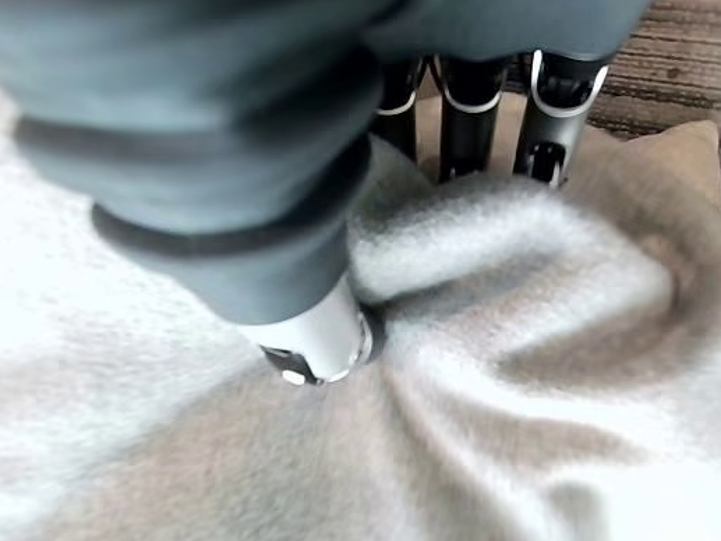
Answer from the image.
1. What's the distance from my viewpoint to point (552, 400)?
about 9.0 cm
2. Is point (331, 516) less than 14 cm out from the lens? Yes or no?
yes
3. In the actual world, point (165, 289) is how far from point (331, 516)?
about 6.1 cm
